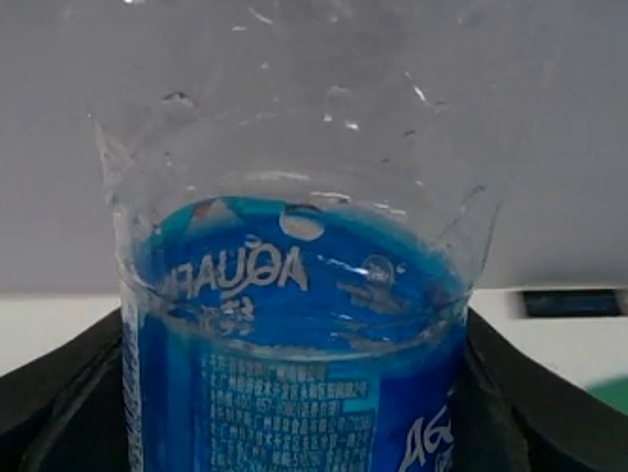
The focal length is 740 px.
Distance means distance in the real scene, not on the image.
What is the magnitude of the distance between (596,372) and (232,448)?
2.043 feet

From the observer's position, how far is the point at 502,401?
8.9 cm

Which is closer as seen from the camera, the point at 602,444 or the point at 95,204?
the point at 602,444

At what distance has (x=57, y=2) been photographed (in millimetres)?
498

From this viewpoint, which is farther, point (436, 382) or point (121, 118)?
point (121, 118)

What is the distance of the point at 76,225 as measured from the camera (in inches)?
25.94

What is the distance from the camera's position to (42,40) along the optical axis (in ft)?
1.710

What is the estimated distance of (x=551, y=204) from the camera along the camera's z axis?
63.2 cm

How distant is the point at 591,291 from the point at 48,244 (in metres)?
0.511

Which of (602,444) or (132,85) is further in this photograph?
(132,85)

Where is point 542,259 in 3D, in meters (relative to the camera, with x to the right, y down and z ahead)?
(0.213, 0.022, 0.684)

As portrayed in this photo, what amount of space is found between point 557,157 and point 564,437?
55.2cm

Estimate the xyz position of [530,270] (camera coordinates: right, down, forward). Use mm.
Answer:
(206, 33, 698)

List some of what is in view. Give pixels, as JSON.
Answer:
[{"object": "clear bottle", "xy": [314, 42]}]

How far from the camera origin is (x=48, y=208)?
0.644m

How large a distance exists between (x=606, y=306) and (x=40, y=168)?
1.714 ft

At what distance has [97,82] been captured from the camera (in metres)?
0.532

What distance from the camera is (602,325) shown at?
677 millimetres
